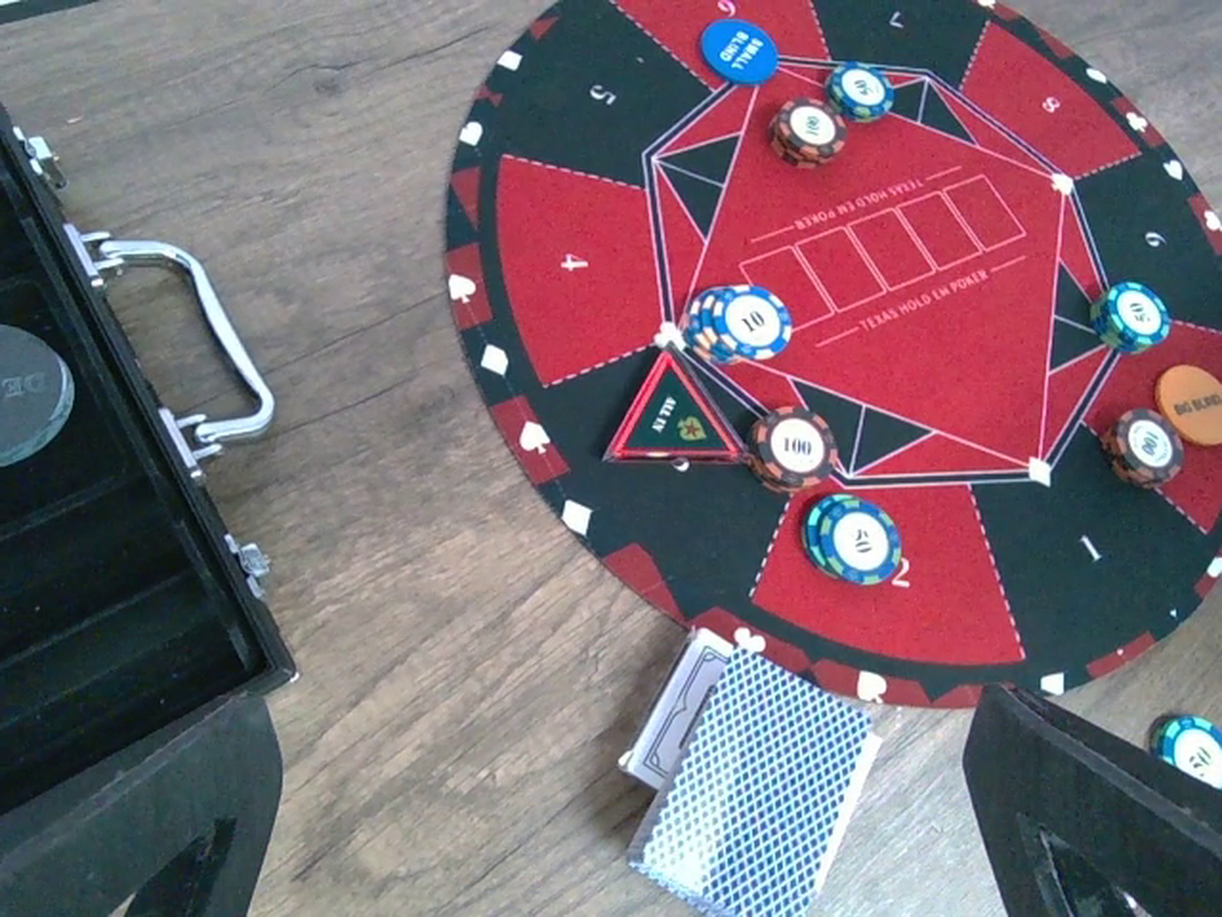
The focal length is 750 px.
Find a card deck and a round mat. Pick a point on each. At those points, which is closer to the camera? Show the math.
Card deck: pixel (753, 793), depth: about 27.3 cm
Round mat: pixel (573, 266), depth: about 37.7 cm
Comparison: 27.3 < 37.7
Answer: card deck
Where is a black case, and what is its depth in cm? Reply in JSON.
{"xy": [115, 574], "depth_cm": 28.1}
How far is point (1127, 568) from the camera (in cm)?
38.0
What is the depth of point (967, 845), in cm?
32.1
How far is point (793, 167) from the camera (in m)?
0.43
